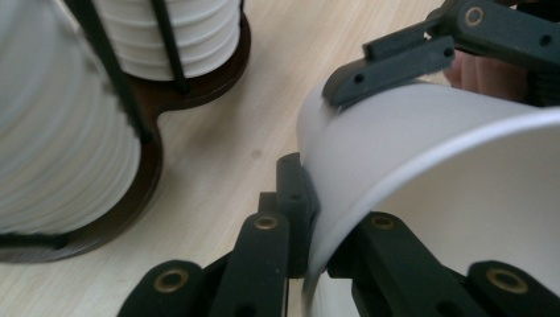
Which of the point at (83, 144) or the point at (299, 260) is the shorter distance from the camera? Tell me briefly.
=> The point at (299, 260) is nearer.
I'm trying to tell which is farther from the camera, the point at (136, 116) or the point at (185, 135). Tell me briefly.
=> I'd go with the point at (185, 135).
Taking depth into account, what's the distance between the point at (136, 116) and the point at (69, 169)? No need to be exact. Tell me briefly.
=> Looks like 2 in.
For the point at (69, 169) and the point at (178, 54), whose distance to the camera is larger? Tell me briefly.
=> The point at (178, 54) is the more distant one.
